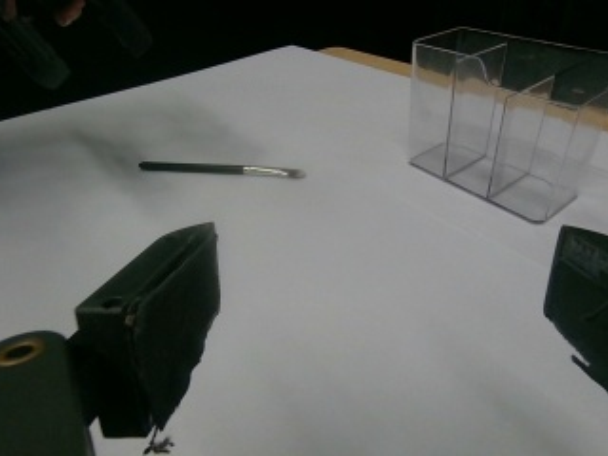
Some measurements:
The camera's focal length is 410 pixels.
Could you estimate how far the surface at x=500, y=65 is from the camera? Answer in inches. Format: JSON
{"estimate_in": 11.6}
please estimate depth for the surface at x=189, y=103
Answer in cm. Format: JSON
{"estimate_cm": 52.0}
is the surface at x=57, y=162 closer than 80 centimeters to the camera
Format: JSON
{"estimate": true}
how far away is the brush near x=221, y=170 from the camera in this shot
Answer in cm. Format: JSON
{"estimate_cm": 37.2}
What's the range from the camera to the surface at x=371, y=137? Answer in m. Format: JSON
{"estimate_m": 0.401}
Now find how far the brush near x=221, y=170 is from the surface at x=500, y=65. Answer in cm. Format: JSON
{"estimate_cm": 24.2}
